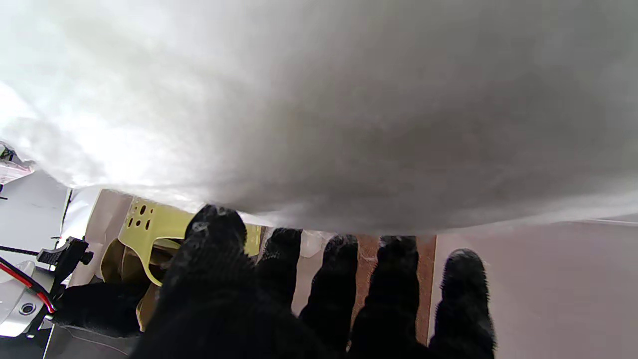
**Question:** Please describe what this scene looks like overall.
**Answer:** A large, soft white object fills the upper part of the view, with dark, fuzzy-looking fingers reaching up toward it from below. Behind them are a yellow plastic item with holes, a brown panel and a pale surface, while some wired equipment sits at the left.

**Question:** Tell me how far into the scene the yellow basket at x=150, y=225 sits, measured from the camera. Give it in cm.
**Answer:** 33.5 cm.

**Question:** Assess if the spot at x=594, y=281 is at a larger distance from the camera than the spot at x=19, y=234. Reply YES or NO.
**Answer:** NO.

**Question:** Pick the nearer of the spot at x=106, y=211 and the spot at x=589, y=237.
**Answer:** The spot at x=589, y=237.

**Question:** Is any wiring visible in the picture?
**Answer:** Yes, there are red and black wires at the left side.

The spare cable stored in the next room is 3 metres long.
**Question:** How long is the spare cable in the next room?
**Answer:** 3 metres

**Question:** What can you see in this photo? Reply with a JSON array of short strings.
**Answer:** ["large soft white object", "black robotic fingers", "yellow plastic item with holes", "red and black wires", "brown panel", "pale flat surface"]

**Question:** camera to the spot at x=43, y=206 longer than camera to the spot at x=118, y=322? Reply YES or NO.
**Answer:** YES.

